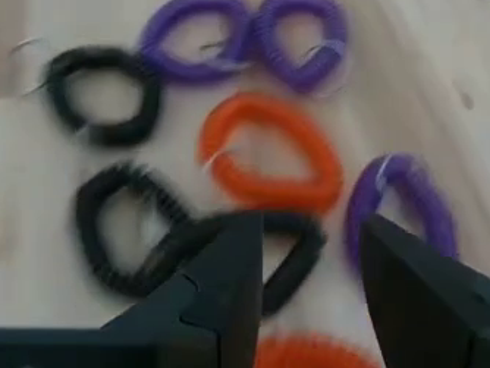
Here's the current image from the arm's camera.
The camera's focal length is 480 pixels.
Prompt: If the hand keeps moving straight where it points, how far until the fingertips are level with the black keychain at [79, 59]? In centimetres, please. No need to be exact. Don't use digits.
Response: Ten centimetres.

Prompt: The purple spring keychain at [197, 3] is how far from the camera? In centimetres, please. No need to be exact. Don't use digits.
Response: Twenty-two centimetres.

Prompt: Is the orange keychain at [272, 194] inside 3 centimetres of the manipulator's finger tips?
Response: No.

